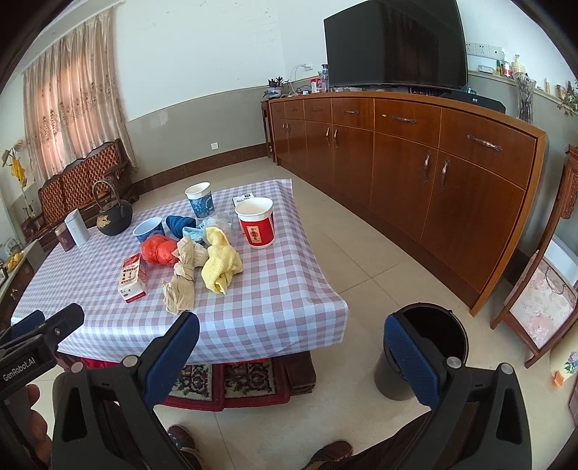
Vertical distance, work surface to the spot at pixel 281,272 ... 0.0 cm
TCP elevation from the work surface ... 14.1 cm
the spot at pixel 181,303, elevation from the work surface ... 1.8 cm
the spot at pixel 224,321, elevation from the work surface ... 0.0 cm
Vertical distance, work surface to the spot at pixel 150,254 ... 4.0 cm
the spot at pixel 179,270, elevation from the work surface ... 3.9 cm
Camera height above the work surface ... 24.9 cm
